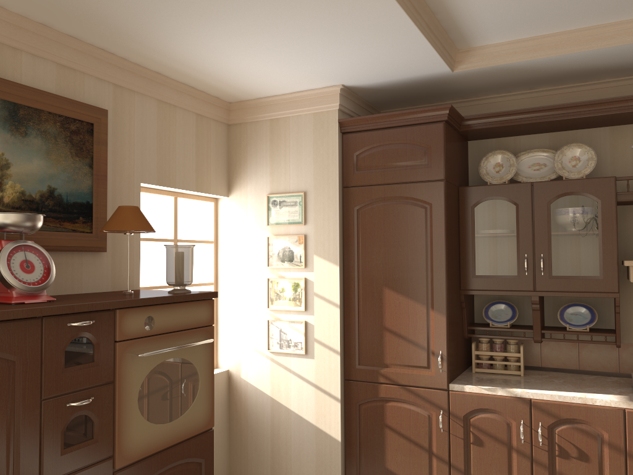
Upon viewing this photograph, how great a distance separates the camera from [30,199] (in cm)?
228

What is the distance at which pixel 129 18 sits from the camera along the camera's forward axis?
2270 mm

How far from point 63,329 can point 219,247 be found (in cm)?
172

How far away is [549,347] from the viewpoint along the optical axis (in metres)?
3.22

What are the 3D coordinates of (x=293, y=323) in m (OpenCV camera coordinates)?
(-0.14, 0.51, 3.29)

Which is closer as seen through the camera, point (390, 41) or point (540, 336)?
point (390, 41)

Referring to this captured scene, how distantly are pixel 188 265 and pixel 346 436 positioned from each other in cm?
142

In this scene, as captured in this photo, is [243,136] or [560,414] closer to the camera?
[560,414]

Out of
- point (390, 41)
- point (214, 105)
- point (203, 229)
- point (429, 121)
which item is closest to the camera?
point (390, 41)

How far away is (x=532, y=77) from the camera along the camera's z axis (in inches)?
120

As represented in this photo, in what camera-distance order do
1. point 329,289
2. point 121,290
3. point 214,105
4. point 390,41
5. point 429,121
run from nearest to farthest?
point 390,41 < point 121,290 < point 429,121 < point 329,289 < point 214,105

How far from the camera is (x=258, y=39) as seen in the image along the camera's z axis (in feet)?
8.18

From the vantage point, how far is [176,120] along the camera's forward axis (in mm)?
3116

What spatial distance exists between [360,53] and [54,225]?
1.62 m

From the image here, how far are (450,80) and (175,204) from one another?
1.74 metres

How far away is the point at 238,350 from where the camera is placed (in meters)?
3.47

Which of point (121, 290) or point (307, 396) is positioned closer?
point (121, 290)

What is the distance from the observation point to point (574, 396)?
2627 millimetres

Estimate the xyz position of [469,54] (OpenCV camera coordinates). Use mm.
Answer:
(810, -970, 2901)

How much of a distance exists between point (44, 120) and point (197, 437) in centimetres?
154

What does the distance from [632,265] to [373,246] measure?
1295mm

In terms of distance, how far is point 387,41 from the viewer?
2.53 metres

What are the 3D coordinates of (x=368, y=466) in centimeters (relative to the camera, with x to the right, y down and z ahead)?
(29, 129, 308)
